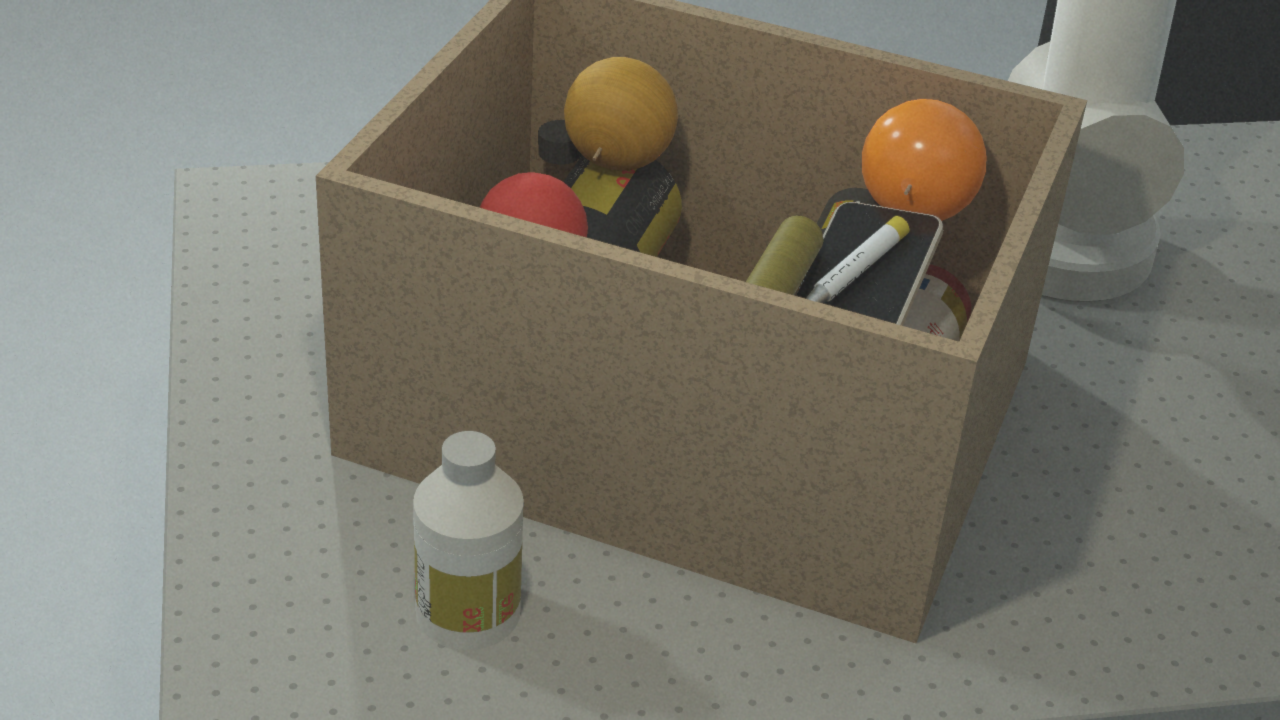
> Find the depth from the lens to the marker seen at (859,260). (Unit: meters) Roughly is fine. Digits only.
1.2
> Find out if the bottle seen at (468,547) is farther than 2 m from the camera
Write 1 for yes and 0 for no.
0
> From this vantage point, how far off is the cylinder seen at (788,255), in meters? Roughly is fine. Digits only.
1.2
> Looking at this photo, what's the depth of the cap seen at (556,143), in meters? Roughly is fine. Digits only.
1.3
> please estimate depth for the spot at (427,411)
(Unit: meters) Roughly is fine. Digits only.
1.2
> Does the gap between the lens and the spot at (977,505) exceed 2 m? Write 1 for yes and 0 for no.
0
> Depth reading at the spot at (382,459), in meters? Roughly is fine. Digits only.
1.3
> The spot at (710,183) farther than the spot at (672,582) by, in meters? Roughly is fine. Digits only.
0.2
